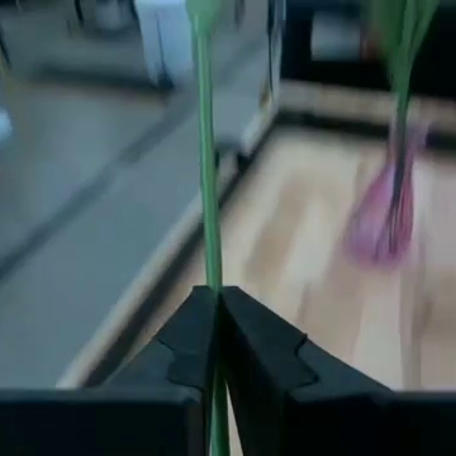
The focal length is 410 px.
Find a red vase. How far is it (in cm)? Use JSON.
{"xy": [381, 221], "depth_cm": 42.2}
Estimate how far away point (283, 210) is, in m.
0.521
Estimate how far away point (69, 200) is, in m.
2.063
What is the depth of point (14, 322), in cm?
150.5
